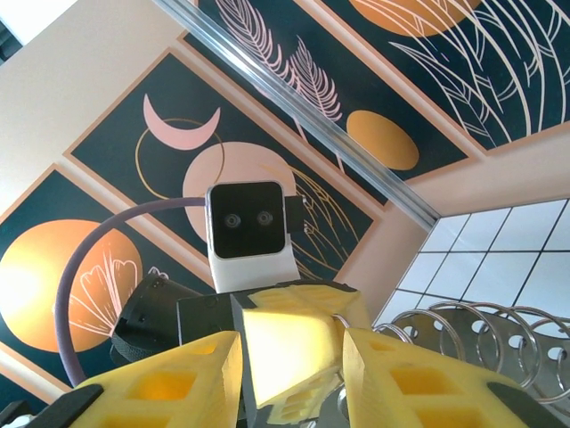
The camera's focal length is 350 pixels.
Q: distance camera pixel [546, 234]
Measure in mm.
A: about 515 mm
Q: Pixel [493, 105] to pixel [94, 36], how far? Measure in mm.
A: about 779 mm
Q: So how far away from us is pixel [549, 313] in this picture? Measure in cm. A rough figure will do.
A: about 43 cm
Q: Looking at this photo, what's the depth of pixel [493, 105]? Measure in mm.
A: about 509 mm
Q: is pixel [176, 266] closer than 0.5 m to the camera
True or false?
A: false
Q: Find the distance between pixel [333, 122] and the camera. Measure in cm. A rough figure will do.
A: about 81 cm
